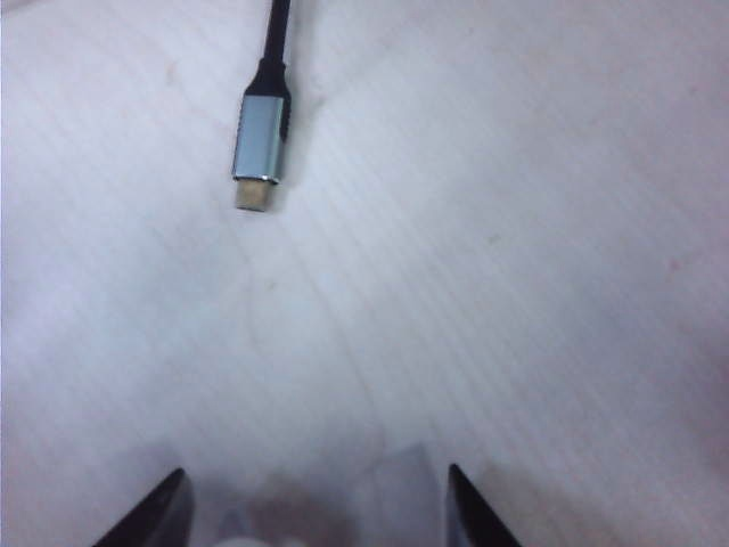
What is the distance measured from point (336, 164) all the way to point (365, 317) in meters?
0.039

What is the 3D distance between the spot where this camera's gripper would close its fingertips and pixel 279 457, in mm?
22

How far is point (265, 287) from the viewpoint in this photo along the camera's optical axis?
4.86 inches

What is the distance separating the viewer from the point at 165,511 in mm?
82

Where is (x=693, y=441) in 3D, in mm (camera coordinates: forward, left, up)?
(106, -65, -35)

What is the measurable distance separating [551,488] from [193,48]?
13.9 centimetres

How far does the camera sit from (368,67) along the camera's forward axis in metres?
0.133

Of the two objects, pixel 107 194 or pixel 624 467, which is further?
pixel 107 194

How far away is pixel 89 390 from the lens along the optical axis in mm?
123

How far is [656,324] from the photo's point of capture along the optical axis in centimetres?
11.1

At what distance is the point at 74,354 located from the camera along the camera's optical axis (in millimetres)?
126

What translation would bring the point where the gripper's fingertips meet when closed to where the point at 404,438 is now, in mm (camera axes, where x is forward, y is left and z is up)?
(17, -16, 1)

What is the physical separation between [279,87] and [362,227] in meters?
0.040

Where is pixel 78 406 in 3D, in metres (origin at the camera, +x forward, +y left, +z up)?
(0.123, 0.069, -0.032)

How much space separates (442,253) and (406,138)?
0.101 feet

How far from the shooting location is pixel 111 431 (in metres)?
0.120

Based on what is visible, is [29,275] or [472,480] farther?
[29,275]

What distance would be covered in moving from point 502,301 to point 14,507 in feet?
0.400

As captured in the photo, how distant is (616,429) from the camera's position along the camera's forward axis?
0.108m

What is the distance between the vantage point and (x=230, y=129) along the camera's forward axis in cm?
13.4

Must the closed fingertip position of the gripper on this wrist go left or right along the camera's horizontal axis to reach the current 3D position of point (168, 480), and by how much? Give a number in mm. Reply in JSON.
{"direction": "left", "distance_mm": 25}

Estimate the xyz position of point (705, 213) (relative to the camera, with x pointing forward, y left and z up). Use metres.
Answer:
(0.115, -0.074, 0.013)

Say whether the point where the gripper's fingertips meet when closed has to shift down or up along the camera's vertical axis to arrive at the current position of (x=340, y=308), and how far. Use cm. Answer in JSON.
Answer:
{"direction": "up", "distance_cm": 2.9}

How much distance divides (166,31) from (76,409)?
10.1 cm
